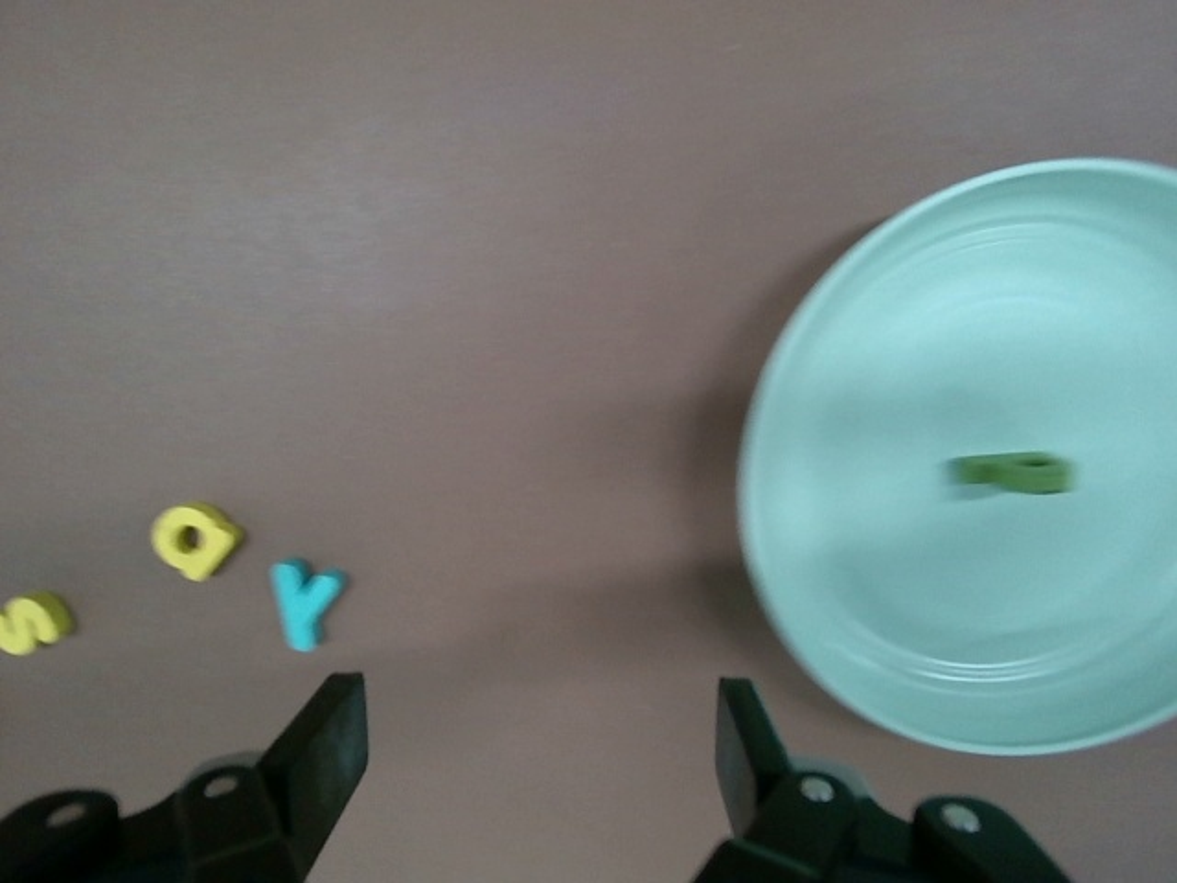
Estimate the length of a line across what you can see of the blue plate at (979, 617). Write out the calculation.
True span ~ 19.1 cm
Opposite edges: (958, 186), (958, 747)
Span in pixels = 747 - 186 = 561 px
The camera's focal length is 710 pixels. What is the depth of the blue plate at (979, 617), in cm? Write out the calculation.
Distance = focal length * true span / span in pixels = 710 * 19.1 / 561 = 24.2 cm
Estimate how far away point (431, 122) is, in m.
0.24
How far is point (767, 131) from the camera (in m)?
0.24
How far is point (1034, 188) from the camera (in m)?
0.22
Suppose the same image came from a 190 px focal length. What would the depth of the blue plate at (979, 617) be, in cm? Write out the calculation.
Distance = focal length * true span / span in pixels = 190 * 19.1 / 561 = 6.5 cm
